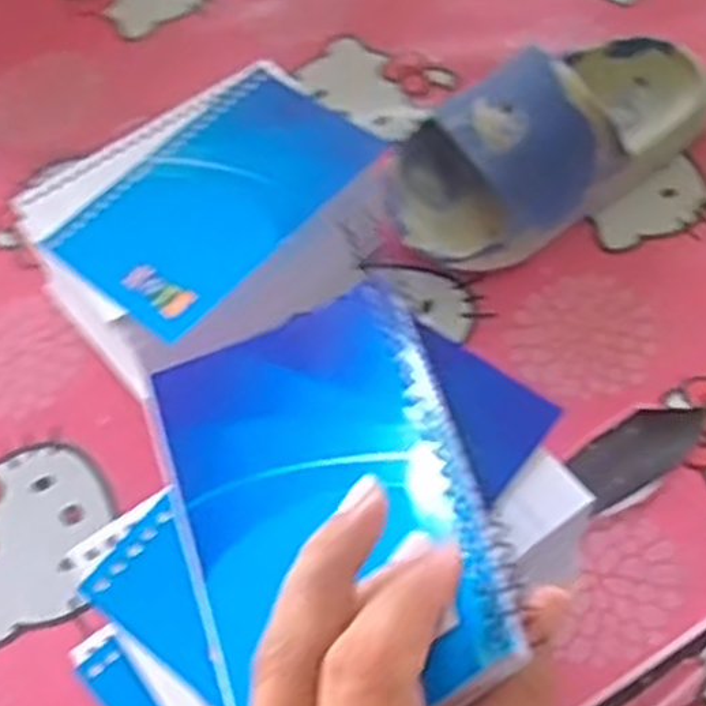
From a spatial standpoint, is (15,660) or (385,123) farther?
(385,123)

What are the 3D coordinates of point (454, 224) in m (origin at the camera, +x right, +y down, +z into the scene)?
(0.048, -0.060, 0.472)

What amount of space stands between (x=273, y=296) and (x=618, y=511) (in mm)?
163

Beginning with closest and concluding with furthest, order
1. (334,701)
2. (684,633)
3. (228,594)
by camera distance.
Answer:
(334,701) < (228,594) < (684,633)

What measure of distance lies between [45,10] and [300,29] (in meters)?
0.145

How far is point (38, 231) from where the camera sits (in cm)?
42.9

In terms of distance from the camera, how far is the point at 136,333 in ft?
1.325

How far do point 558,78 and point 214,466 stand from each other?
0.827 ft

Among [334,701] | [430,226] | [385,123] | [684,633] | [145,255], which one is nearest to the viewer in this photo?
[334,701]

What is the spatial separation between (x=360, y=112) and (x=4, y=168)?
0.183 meters

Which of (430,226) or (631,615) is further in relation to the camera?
(430,226)

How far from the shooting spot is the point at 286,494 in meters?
0.287

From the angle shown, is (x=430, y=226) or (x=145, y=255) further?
(x=430, y=226)

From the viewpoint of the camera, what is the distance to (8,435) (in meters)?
0.443

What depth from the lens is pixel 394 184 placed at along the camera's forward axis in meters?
0.470

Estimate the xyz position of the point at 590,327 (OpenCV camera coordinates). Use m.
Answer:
(0.107, -0.011, 0.451)

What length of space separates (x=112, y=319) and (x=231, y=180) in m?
0.080

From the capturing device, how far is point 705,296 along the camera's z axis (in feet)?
1.495

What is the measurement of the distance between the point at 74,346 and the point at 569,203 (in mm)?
230

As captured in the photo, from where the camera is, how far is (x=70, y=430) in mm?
442

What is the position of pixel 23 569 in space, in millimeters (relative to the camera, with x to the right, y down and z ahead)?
(-131, 86, 410)

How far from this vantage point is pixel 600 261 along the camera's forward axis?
0.471 metres

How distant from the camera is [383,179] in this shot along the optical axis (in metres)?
0.466
